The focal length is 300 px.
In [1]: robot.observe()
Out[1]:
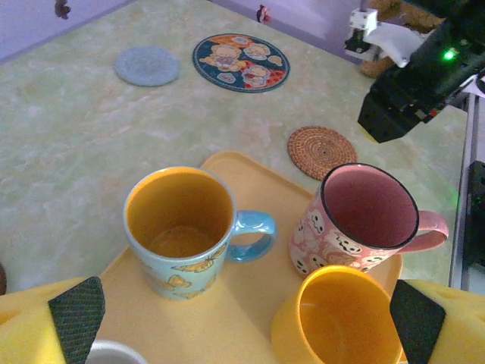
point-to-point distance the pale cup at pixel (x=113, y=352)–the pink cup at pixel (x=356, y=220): 244 millimetres
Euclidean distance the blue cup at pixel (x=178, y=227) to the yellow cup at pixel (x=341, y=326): 196 millimetres
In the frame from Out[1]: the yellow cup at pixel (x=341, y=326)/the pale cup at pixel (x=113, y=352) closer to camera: The pale cup
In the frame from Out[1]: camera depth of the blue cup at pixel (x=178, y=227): 333 millimetres
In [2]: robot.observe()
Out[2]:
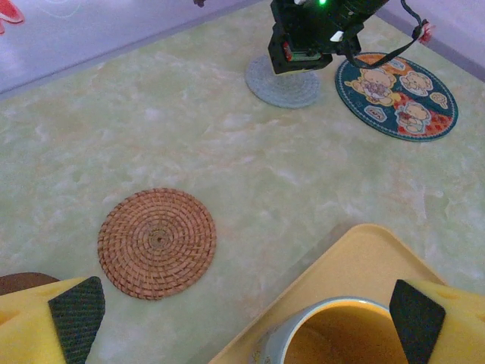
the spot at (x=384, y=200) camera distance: 337 millimetres
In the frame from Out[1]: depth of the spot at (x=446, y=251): 380 millimetres
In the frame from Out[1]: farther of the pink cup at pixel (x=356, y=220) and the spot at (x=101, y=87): The spot at (x=101, y=87)
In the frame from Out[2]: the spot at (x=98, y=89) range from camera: 371 millimetres
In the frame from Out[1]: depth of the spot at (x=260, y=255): 295 millimetres
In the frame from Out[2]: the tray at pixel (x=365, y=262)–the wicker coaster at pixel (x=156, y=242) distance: 202 millimetres
